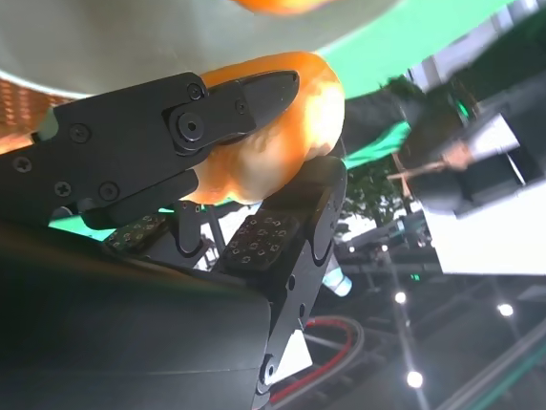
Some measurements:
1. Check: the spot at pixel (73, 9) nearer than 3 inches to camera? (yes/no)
No.
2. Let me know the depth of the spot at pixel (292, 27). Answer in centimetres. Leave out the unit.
22.1
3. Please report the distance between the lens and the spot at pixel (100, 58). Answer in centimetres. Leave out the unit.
18.7
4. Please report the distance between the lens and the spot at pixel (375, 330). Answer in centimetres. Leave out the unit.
512.3
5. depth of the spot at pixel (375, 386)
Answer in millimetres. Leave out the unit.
3951
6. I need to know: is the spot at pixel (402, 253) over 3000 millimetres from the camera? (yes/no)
Yes.
